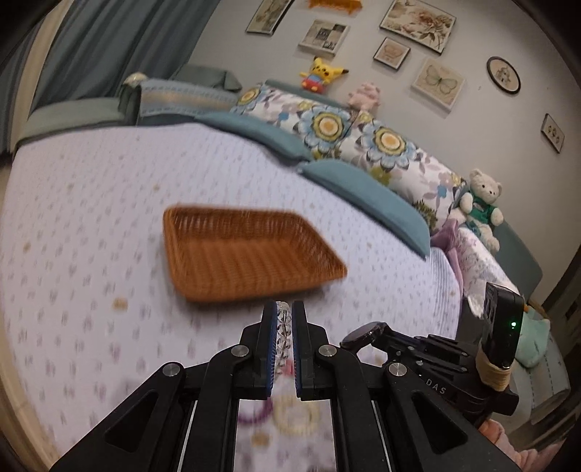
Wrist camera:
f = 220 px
Query: From where this photo was taken, how far away is the empty brown wicker basket at (247, 251)?
A. 27.2 centimeters
B. 18.1 centimeters
C. 12.1 centimeters
D. 40.7 centimeters
Result: D.
Query: Give me the range from the camera to the point at (225, 254).
A. 25.1 centimeters
B. 16.7 centimeters
C. 37.6 centimeters
Result: C.
Query: Give an estimate of the distance between the point at (236, 58) and the empty brown wicker basket at (247, 251).
A. 46.3 centimeters
B. 390.4 centimeters
C. 94.2 centimeters
D. 191.8 centimeters
Result: D.
Query: Can you estimate how far the point at (225, 254) is from the watch at (367, 336)?
A. 13.7 centimeters
B. 26.6 centimeters
Result: B.
Query: Using depth, how far is the point at (255, 105) from the point at (391, 198)?
A. 43.6 centimeters
B. 91.3 centimeters
Result: B.
Query: Depth order question: does the point at (186, 153) come after the watch at (367, 336) going away from the camera?
A. No
B. Yes
Result: B.
Query: Find the distance between the point at (186, 153) and the point at (407, 181).
A. 317.9 centimeters
B. 93.8 centimeters
C. 50.9 centimeters
D. 172.6 centimeters
Result: B.
Query: At what distance from the camera does the point at (236, 58) appear?
A. 44.8 centimeters
B. 238.9 centimeters
C. 136.7 centimeters
D. 78.2 centimeters
Result: C.
